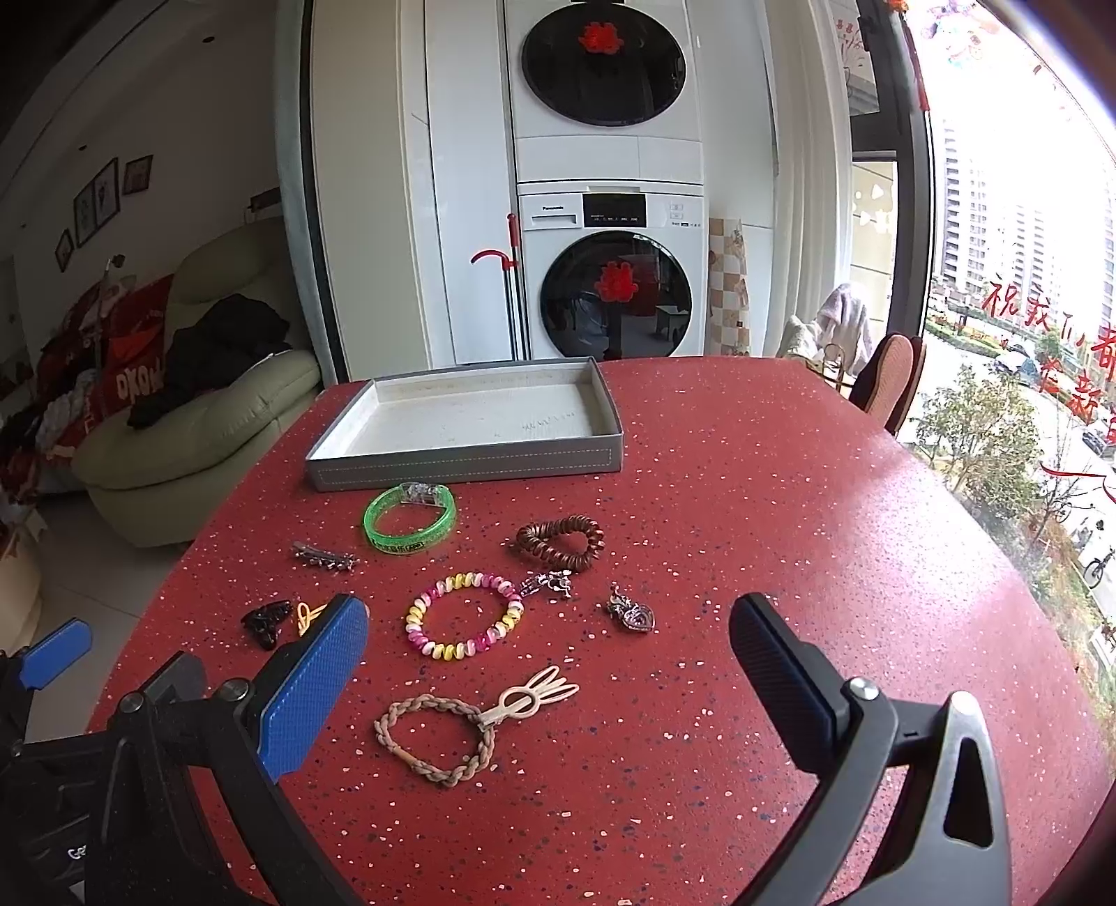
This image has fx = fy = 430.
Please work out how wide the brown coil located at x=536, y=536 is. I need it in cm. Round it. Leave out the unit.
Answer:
5
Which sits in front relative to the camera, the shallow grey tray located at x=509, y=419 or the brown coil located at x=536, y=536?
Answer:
brown coil
